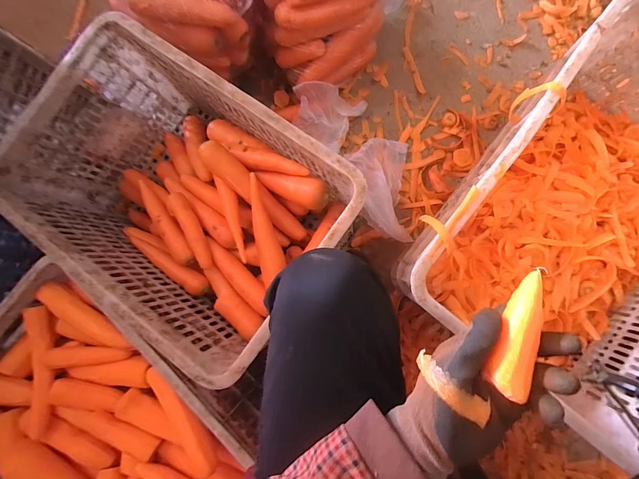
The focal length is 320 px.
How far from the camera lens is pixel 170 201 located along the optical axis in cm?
57.4

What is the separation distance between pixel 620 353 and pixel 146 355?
2.312 feet

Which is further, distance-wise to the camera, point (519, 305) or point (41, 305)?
point (41, 305)

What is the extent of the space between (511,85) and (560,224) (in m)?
0.36

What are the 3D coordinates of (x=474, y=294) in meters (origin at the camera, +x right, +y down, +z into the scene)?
(0.251, 0.087, 0.509)

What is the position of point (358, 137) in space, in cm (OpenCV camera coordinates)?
(8.8, -23.1, 70.1)

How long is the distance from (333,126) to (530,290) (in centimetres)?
52.2

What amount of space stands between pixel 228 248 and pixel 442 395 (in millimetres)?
445

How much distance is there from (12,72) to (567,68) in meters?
0.90

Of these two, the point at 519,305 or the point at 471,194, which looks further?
the point at 471,194

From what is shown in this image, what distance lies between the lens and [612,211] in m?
0.51

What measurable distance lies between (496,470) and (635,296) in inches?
16.13

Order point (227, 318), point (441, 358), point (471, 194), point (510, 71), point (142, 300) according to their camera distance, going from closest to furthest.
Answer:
point (441, 358)
point (471, 194)
point (142, 300)
point (227, 318)
point (510, 71)

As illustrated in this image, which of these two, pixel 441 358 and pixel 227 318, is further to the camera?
pixel 227 318

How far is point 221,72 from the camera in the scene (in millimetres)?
619

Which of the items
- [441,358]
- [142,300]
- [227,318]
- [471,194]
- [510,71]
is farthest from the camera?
[510,71]

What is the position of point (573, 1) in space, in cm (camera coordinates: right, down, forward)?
(55.3, -52.1, 65.5)

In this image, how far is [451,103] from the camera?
678mm

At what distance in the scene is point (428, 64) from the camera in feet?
2.27

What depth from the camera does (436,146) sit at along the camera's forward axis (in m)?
0.68

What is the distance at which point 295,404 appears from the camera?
0.30m

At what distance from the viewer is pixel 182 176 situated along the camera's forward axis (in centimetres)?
62.8

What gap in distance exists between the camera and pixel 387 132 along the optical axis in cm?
69.4
